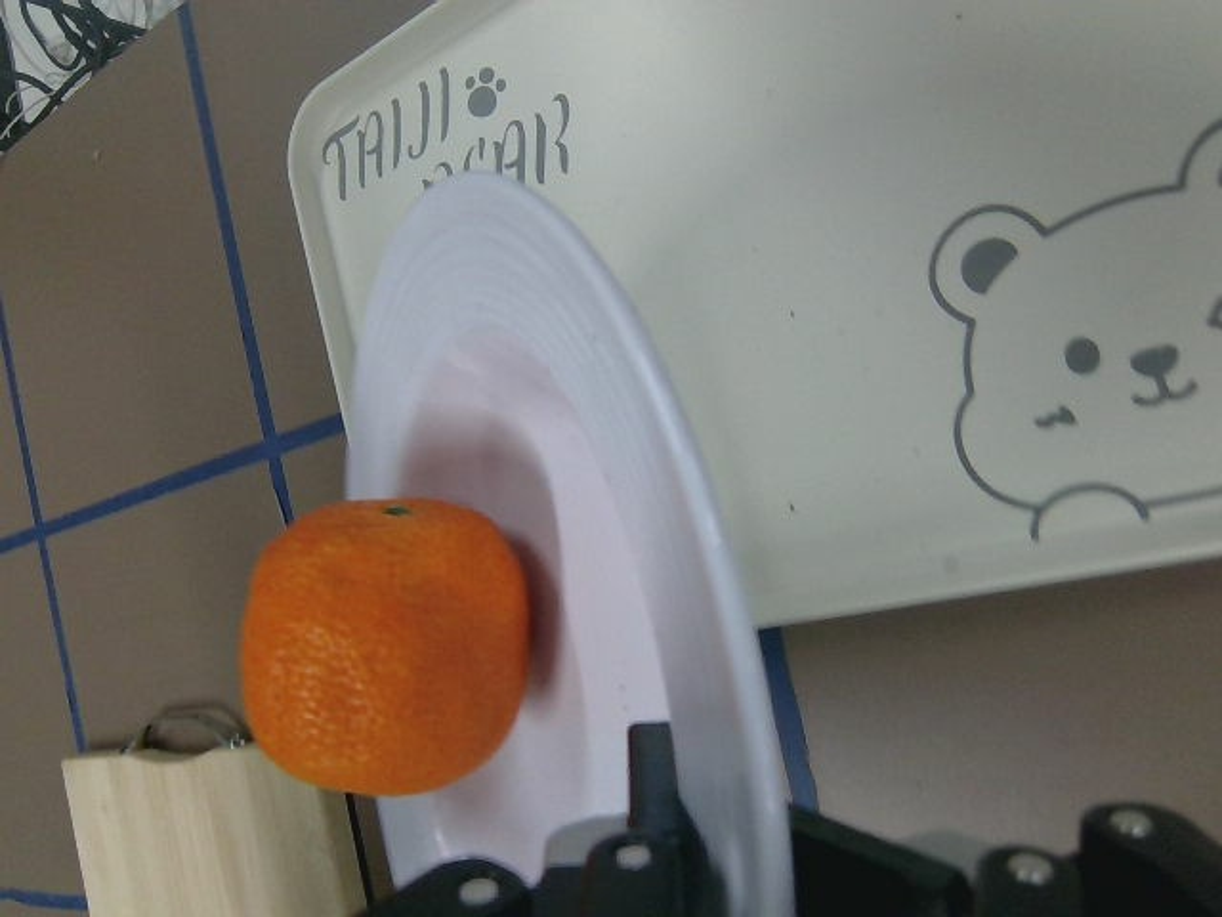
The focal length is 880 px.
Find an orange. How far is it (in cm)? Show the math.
Position in the image: (388, 612)
Edges: (384, 501), (384, 793)
Span in the image = 793 - 501 = 292 px
Actual span ≈ 6.7 cm
Depth = focal length · actual span / span in the image = 880 · 6.7 / 292 = 20.2 cm
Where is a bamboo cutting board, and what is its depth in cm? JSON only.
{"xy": [210, 835], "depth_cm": 47.2}
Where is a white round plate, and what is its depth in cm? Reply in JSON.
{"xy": [516, 400], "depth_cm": 19.7}
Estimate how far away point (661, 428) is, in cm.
11.9
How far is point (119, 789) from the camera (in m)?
0.516
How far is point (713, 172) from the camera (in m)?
0.313
